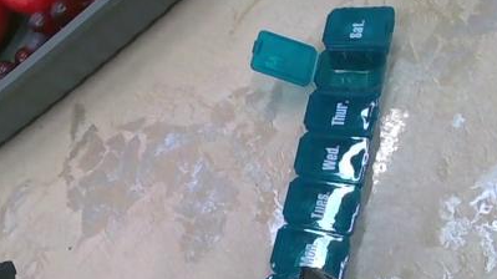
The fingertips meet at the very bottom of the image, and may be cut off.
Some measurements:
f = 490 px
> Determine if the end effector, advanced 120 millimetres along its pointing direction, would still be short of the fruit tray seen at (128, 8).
Yep
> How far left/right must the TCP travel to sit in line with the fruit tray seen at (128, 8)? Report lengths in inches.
left by 1.1
